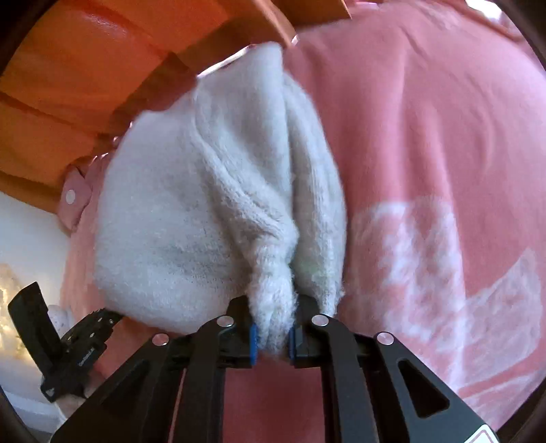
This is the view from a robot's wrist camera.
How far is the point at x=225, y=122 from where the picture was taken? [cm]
12.8
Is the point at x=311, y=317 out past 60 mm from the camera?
Yep
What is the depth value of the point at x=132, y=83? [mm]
360
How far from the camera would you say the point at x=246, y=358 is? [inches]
2.5
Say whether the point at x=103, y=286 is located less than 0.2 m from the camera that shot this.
Yep
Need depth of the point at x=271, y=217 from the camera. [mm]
108
